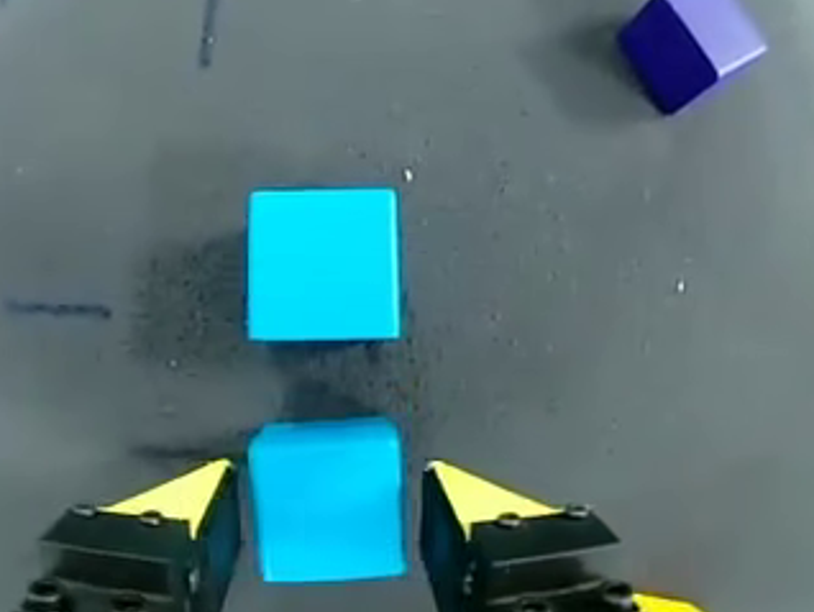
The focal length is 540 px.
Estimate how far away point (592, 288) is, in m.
0.132
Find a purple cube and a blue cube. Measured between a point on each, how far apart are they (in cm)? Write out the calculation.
Purple cube: pixel (694, 34), depth ~ 11.1 cm
Blue cube: pixel (323, 247), depth ~ 10.6 cm
Difference across the image ~ 11.6 cm
Depth difference = 11.1 - 10.6 = 0.5 cm
Total distance = sqrt(difference across the image**2 + depth difference**2) = sqrt(11.6**2 + 0.5**2) = 11.6 cm
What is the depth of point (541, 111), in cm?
14.0
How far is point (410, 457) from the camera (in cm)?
12.8
